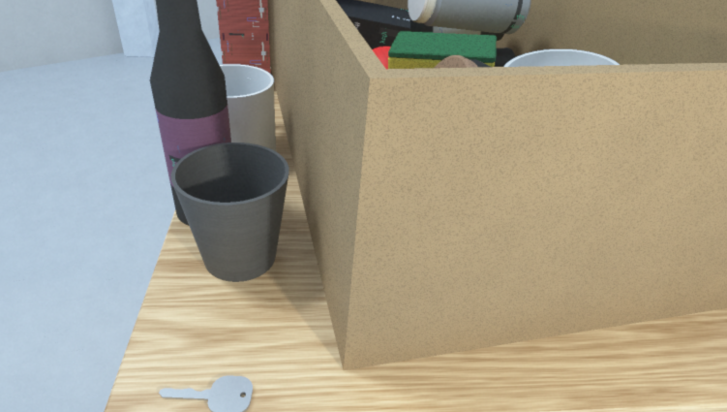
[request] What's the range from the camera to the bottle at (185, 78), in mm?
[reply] The bottle at (185, 78) lies at roughly 371 mm from the camera.
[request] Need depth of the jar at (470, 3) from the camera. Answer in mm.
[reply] In camera coordinates, the jar at (470, 3) has a depth of 605 mm.
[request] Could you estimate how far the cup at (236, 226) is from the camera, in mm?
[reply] The cup at (236, 226) is at a depth of 355 mm.
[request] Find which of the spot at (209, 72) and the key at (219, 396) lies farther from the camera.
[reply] Comparing the key at (219, 396) and the spot at (209, 72), the more distant object is the spot at (209, 72).
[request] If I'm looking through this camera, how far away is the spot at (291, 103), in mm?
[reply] The z-distance from the camera to the spot at (291, 103) is 525 mm.
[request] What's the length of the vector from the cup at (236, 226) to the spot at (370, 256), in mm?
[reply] As the crow flies, the cup at (236, 226) to the spot at (370, 256) is 126 mm.
